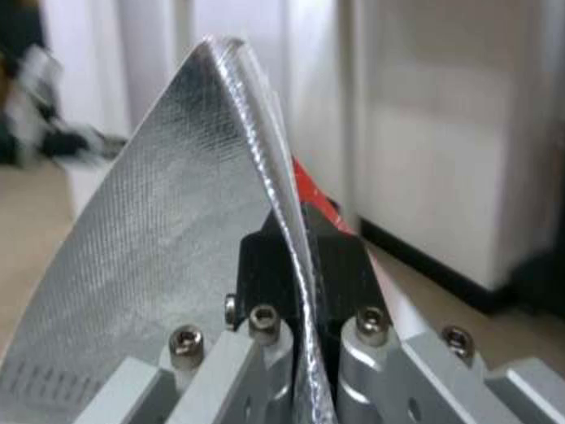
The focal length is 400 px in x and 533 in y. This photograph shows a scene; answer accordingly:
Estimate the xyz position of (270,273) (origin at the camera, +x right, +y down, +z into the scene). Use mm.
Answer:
(-3, 13, 107)

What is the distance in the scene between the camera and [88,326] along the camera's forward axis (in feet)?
0.532

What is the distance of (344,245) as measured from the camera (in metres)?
0.119

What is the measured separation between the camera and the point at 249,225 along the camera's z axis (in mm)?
161

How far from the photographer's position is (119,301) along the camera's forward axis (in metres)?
0.163

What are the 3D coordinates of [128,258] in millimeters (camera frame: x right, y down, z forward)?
(-64, 15, 160)

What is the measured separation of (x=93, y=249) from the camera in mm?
158

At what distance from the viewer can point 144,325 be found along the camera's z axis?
16.4cm

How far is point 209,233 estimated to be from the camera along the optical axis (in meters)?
0.162

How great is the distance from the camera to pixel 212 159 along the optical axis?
15.5 centimetres

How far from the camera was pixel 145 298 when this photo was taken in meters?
0.163

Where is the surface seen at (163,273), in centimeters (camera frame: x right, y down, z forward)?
(-5.0, 2.0, 16.3)
